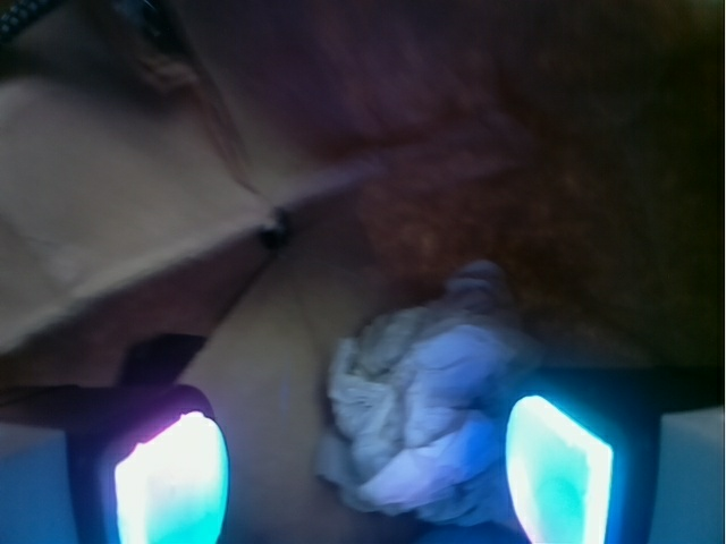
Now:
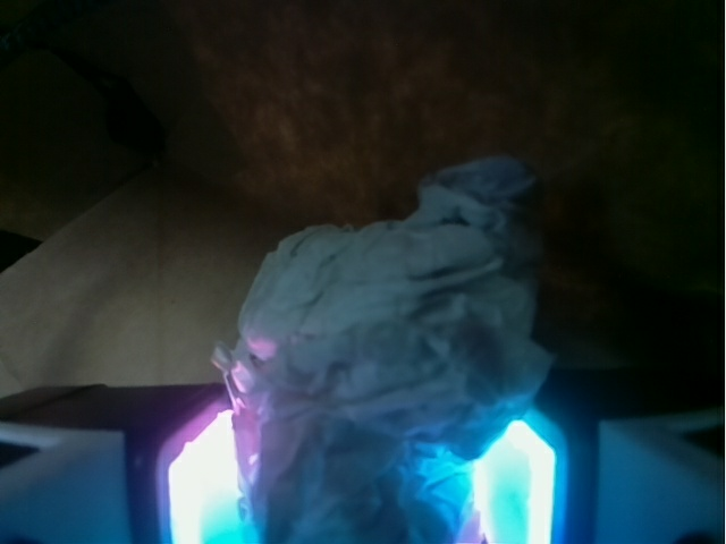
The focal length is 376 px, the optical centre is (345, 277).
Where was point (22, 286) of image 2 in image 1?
[205, 385]
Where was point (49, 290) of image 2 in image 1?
[235, 387]
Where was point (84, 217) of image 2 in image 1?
[240, 311]
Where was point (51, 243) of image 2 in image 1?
[219, 340]
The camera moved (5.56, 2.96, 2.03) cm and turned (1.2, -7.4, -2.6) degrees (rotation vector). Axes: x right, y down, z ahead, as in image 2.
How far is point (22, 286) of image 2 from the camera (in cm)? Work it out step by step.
In image 1: (205, 385)
Lens distortion: too large to triangulate
Depth: about 9.0 cm
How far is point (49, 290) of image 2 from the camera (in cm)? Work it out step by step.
In image 1: (235, 387)
Lens distortion: too large to triangulate
Depth: about 9.0 cm
